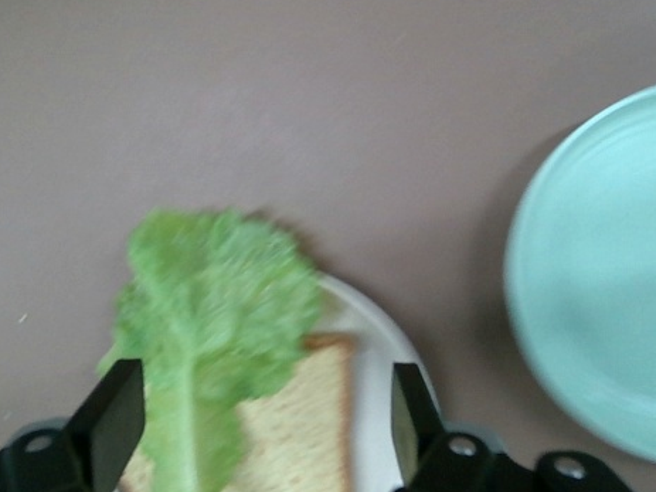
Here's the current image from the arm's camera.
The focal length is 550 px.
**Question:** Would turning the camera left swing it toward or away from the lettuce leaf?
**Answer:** toward

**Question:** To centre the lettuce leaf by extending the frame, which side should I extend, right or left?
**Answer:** left

